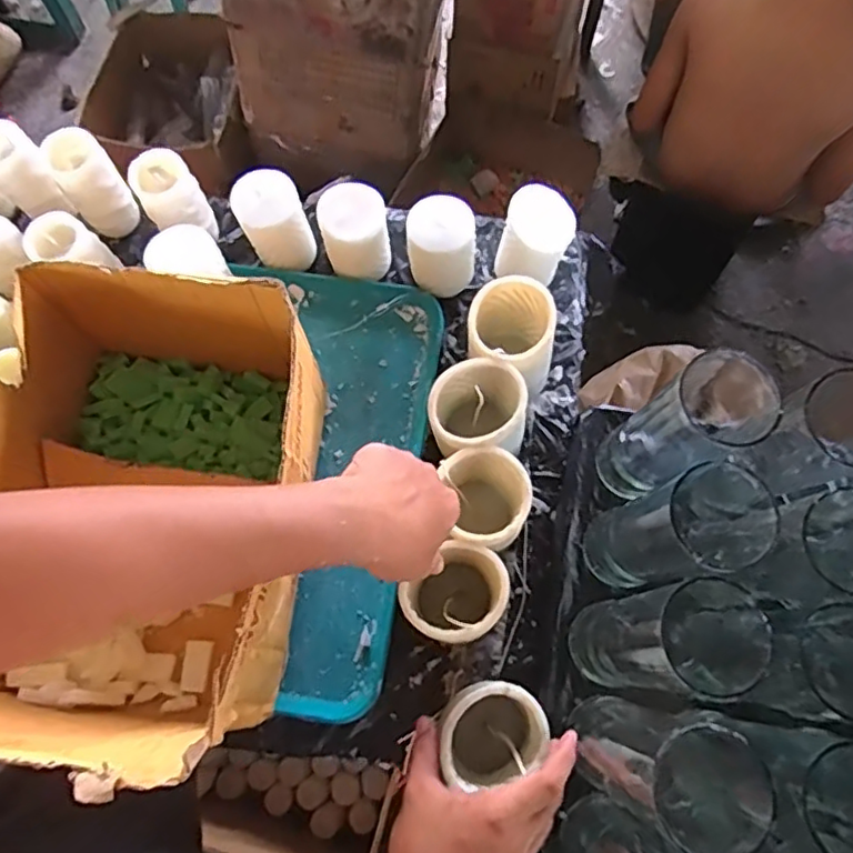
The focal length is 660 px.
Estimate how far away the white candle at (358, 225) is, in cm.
70.7
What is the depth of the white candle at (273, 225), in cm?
71.8
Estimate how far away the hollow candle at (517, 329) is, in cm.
66.2
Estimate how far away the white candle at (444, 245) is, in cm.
69.6
